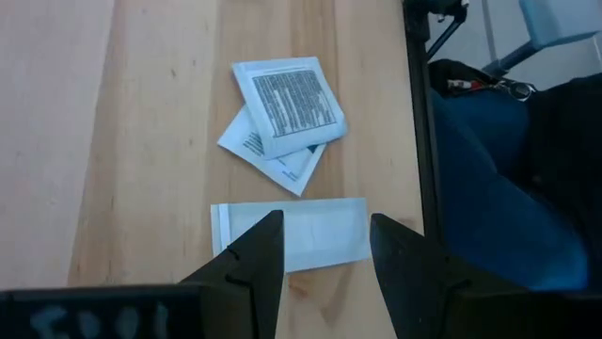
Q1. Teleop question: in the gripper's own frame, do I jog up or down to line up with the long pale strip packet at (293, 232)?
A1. down

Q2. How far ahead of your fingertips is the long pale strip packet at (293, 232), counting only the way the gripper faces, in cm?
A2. around 4.0cm

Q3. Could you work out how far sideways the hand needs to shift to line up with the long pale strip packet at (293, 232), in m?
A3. 0.016m left

